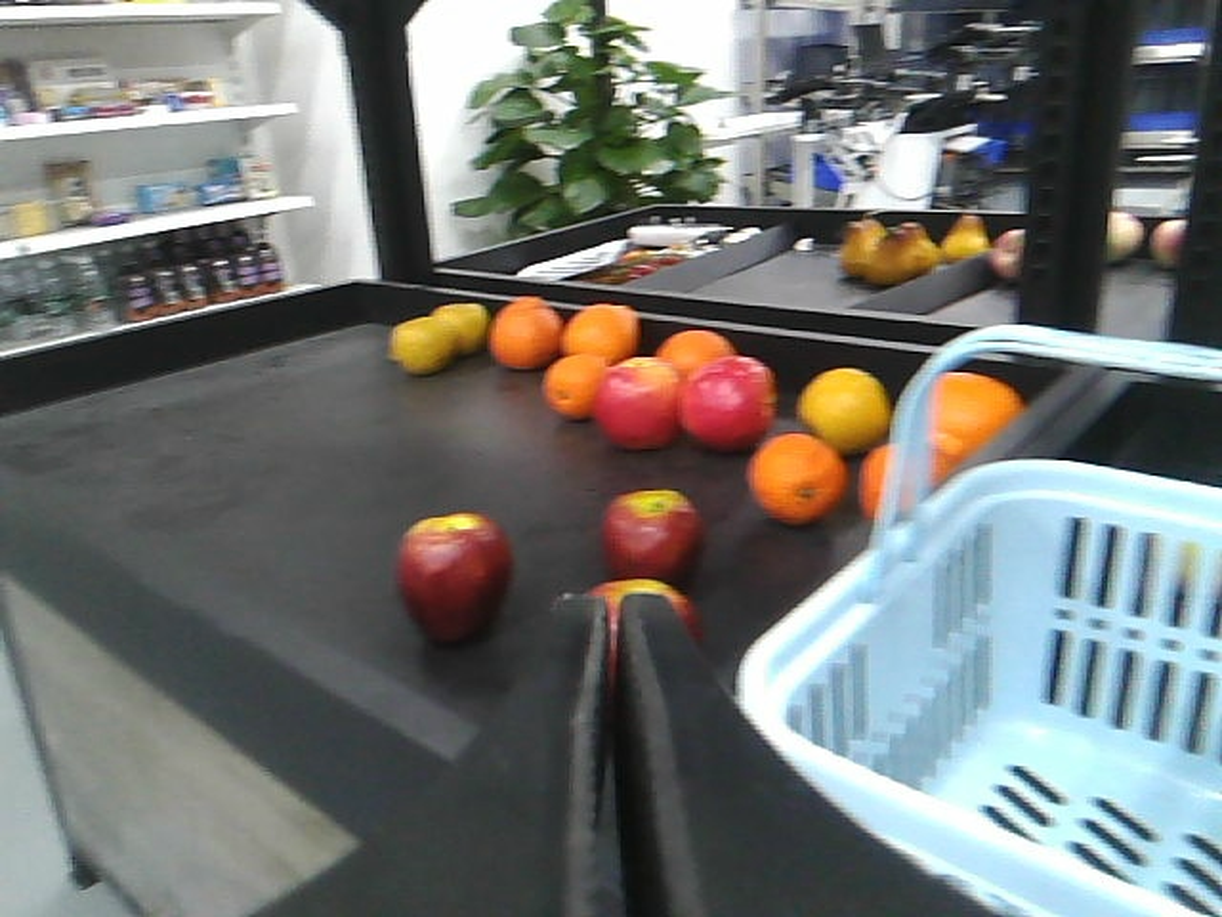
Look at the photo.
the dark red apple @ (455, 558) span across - 0.074 m.
